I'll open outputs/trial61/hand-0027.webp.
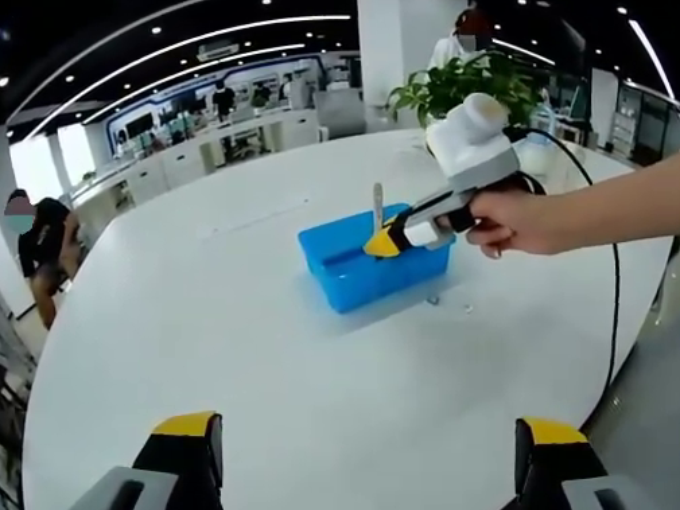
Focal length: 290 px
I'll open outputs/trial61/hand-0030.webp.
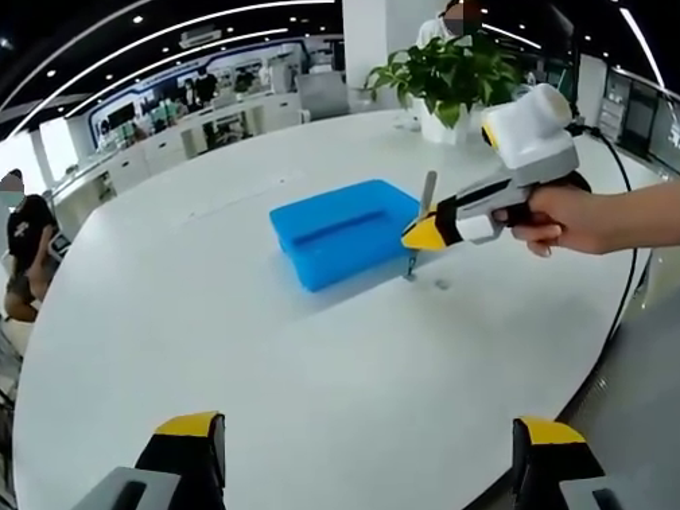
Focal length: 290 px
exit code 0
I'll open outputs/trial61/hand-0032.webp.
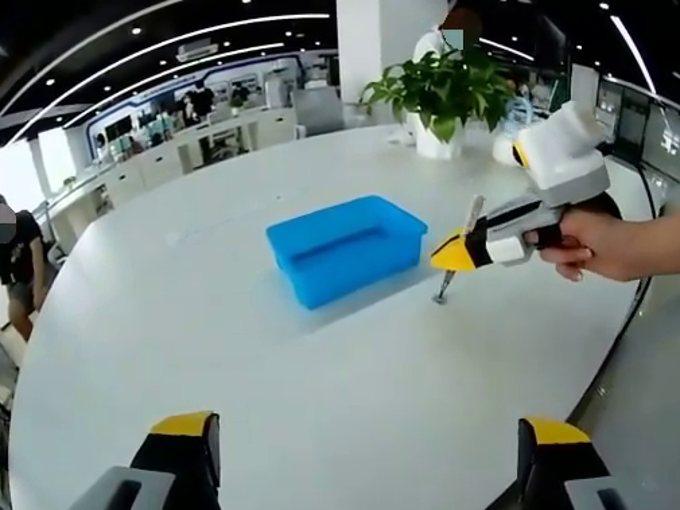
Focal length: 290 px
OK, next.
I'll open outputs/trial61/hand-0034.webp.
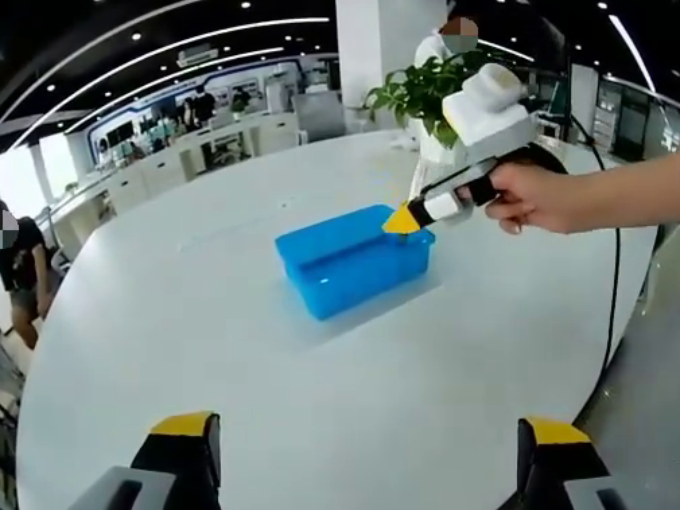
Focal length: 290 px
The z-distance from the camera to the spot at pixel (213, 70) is 427 centimetres.
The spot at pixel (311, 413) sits 22 centimetres from the camera.
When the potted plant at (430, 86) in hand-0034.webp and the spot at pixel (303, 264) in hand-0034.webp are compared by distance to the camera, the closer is the spot at pixel (303, 264) in hand-0034.webp.
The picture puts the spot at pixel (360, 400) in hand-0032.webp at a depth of 21 centimetres.
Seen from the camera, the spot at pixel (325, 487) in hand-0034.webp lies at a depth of 16 centimetres.
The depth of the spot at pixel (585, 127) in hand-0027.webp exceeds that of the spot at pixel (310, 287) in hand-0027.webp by 89 centimetres.
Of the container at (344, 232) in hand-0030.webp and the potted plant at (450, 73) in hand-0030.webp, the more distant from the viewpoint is the potted plant.
